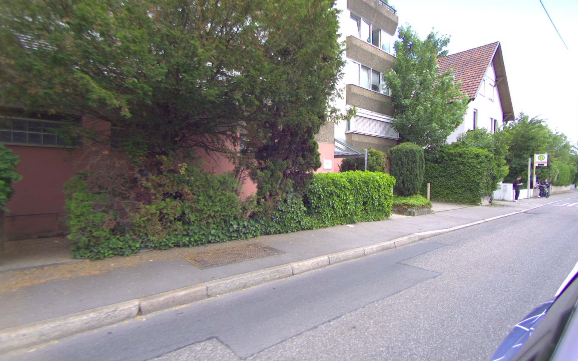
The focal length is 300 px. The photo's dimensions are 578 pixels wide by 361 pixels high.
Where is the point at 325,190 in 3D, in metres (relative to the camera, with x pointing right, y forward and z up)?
(1.13, 8.24, -0.35)

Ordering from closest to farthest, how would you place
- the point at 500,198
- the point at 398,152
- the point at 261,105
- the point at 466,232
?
the point at 261,105 < the point at 466,232 < the point at 398,152 < the point at 500,198

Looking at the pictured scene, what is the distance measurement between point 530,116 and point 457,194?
1934 cm

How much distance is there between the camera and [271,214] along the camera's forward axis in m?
7.07

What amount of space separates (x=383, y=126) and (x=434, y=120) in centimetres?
289

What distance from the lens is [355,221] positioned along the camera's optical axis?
9085 mm

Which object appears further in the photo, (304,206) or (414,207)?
(414,207)

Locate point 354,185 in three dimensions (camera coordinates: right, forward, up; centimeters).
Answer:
(212, 914, -24)

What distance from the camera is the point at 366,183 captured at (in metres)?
9.47

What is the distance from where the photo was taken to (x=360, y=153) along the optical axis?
14.1 m

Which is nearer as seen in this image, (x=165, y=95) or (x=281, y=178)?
(x=165, y=95)

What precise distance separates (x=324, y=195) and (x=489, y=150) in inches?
530

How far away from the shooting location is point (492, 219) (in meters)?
11.5

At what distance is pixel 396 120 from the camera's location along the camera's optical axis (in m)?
18.1

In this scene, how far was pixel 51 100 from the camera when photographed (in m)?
4.14

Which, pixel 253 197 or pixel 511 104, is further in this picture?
pixel 511 104

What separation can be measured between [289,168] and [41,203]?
5.76 metres

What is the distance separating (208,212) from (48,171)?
4.01 meters

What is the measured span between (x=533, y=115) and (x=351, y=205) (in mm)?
30522

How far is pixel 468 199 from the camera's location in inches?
667

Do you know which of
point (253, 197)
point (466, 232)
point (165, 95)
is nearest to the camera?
point (165, 95)

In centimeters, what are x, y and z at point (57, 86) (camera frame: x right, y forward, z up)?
(-268, 352, 103)

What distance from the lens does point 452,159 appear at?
1775 centimetres
